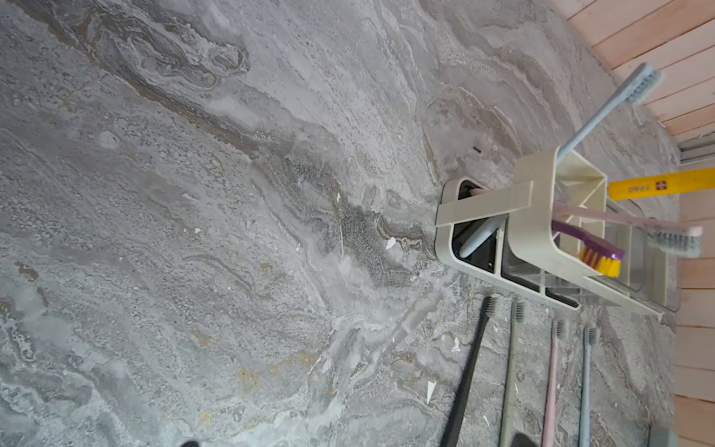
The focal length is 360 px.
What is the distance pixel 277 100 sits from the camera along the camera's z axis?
281 millimetres

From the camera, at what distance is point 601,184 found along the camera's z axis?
0.964 ft

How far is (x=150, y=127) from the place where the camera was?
234 millimetres

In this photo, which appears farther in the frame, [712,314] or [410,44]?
[712,314]

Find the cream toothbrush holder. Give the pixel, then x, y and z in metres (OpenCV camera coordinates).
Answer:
[481, 203], at (0.104, -0.015, 0.308)

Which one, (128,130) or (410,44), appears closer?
(128,130)

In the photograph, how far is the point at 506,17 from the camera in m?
0.45

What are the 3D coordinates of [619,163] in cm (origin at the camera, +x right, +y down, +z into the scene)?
(39.6, -8.4, 55.8)

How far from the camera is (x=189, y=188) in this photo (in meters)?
0.24

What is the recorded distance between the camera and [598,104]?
1.785 ft

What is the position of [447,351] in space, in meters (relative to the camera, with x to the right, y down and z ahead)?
(0.085, 0.114, 0.340)

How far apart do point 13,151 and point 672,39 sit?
2.492ft

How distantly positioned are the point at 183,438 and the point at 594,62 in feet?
2.17

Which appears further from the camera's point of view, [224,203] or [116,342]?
[224,203]

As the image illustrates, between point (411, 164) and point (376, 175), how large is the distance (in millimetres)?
42

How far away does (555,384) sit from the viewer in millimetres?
412

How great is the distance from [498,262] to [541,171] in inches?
4.68

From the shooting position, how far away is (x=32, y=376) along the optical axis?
18.8 centimetres
